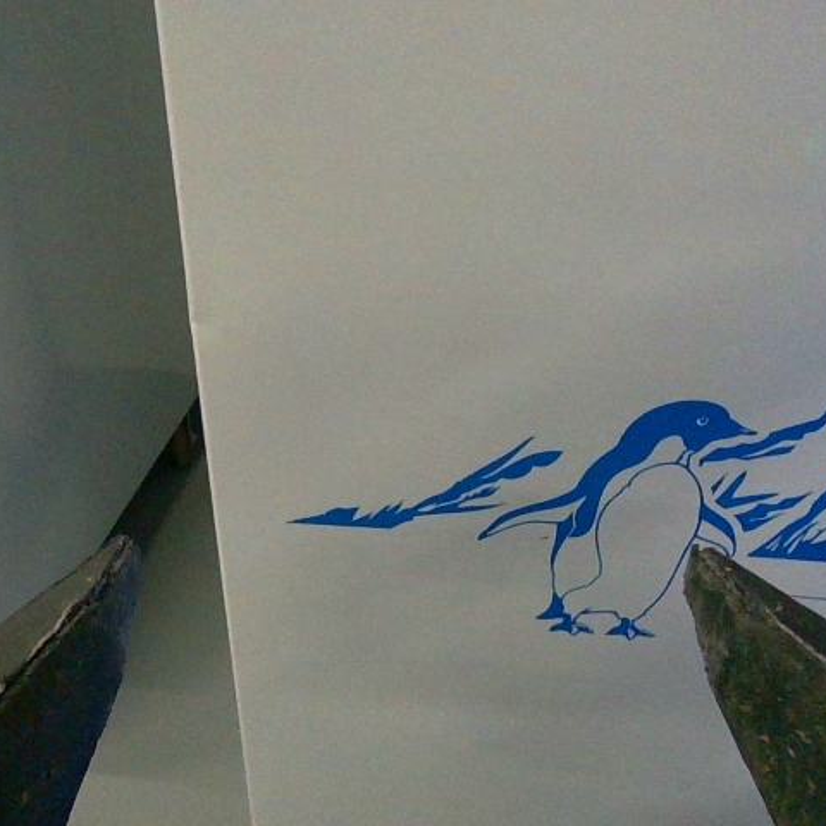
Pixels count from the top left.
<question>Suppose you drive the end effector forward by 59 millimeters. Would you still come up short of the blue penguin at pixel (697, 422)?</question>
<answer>Yes.</answer>
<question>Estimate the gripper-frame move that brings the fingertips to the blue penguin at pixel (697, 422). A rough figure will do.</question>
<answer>Right by 12 centimeters, down by 6 centimeters, forward by 14 centimeters.</answer>
